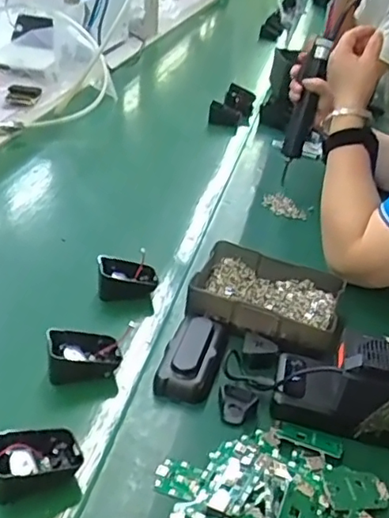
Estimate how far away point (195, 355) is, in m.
0.560
